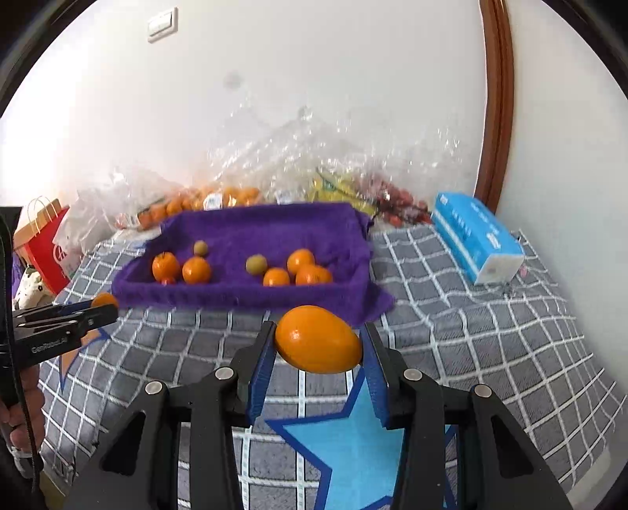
Centered and lined up on top of the oval orange fruit seen at (314, 340), would the blue tissue pack extend past both ends of it?
Yes.

Would you advise leaving a bigger empty area for the oval orange fruit seen at (314, 340) than for the blue tissue pack on a desk?
No.

In a frame centered on the blue tissue pack with image x pointing right, is the x coordinate of the egg-shaped orange fruit seen at (302, 257) negative or positive?
Negative.

Along the image's horizontal, which way should someone push the blue tissue pack to move it toward the egg-shaped orange fruit seen at (302, 257), right or left?
Left.

If you index the photo as a matrix with rows counted from the top, does the blue tissue pack sit in an earlier row than the oval orange fruit seen at (314, 340)?
Yes.

With equal real widths, which would appear wider in the image: the blue tissue pack or the oval orange fruit seen at (314, 340)?
The oval orange fruit.

